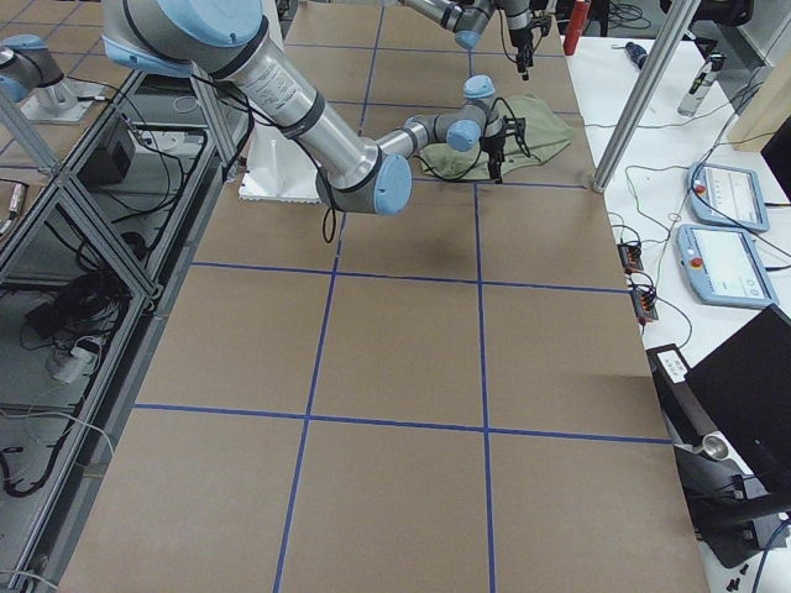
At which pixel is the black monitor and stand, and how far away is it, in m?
(728, 415), 0.934 m
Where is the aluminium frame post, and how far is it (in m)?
(677, 19), 1.015 m
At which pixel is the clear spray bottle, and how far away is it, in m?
(700, 87), 1.767 m
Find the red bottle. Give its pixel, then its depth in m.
(577, 19), 1.998 m
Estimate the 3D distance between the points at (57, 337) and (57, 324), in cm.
6.5
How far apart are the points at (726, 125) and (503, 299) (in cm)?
131.3
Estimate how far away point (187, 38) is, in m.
0.58
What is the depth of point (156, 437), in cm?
99.4
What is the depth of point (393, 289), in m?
1.22
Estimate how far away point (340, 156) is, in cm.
79.8
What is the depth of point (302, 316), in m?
1.17
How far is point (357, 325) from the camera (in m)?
1.16
